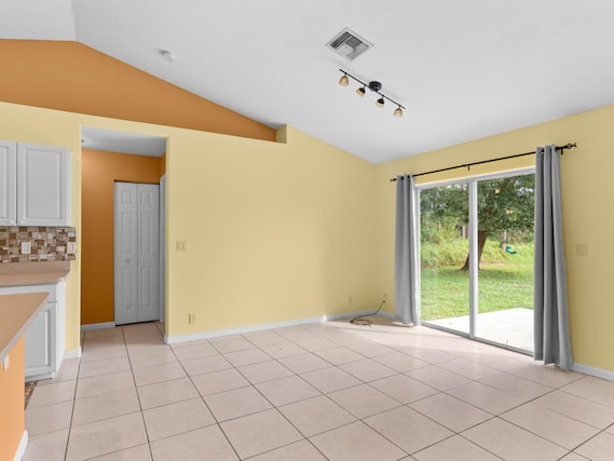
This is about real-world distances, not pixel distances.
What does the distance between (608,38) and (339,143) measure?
319 cm

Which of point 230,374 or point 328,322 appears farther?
point 328,322

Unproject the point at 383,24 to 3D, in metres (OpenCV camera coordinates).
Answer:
(0.62, -1.68, 2.88)

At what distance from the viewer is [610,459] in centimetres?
214

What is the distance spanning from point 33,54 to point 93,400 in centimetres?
377

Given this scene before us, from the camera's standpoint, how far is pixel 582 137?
11.5ft

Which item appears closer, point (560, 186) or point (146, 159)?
point (560, 186)

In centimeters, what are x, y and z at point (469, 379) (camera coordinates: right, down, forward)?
(148, 136, 325)

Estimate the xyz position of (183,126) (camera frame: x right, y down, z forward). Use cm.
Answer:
(-164, -138, 458)

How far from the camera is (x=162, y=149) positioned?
15.5 feet

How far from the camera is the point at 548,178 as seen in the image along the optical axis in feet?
11.7

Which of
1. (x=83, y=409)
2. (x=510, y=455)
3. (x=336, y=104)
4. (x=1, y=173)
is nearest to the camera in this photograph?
(x=510, y=455)

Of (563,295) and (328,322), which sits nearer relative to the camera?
(563,295)

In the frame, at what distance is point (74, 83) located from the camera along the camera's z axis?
13.0ft

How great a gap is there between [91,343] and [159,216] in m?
1.93

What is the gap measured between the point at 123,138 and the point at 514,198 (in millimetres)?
4683

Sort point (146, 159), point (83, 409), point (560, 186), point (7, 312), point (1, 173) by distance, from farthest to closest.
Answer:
point (146, 159)
point (560, 186)
point (1, 173)
point (83, 409)
point (7, 312)

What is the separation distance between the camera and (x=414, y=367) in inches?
138

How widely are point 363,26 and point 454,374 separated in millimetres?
3236

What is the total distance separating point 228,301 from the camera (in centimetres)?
450

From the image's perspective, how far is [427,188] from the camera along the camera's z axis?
5.19 metres

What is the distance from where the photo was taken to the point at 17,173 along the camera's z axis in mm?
3128

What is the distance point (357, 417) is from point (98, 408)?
6.38ft
